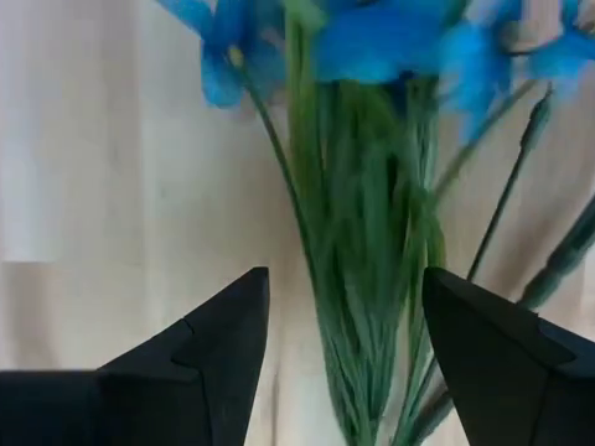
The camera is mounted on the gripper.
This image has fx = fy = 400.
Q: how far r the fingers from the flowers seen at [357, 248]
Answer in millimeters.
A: 10
